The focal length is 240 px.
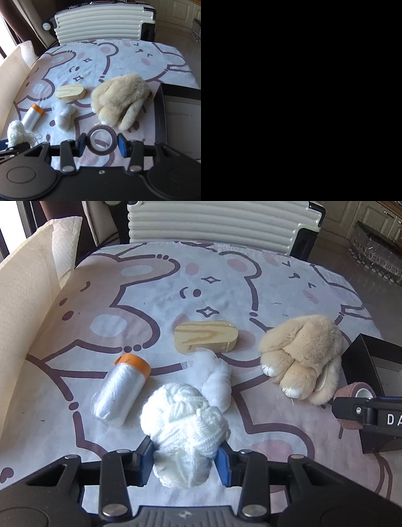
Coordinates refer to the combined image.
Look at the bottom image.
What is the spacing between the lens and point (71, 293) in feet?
1.359

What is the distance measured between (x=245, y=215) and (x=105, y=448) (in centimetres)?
56.1

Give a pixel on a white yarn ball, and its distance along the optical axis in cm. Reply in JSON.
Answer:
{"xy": [185, 425], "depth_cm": 13.0}

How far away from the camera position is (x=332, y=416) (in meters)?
0.307

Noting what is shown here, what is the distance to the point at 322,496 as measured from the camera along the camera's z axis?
0.060m

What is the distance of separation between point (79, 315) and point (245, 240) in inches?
17.06

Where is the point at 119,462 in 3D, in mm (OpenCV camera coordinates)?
(-33, 40, 87)

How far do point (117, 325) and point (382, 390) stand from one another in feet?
1.356

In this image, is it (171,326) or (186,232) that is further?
(186,232)

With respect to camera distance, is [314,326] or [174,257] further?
[174,257]

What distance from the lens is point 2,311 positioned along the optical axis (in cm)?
24.3

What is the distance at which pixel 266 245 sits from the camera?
1.814ft

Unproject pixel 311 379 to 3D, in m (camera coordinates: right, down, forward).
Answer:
(0.146, 0.018, 0.289)

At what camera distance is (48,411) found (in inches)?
10.70

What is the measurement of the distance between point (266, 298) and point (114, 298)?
288 mm

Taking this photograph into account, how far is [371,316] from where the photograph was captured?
49.4cm

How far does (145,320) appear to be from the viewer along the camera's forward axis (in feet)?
1.224

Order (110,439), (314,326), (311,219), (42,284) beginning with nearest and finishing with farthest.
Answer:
1. (110,439)
2. (314,326)
3. (42,284)
4. (311,219)

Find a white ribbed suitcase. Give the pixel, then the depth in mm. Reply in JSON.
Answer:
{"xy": [217, 209], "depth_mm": 473}

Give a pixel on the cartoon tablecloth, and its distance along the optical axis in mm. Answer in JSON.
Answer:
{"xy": [154, 288], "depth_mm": 424}
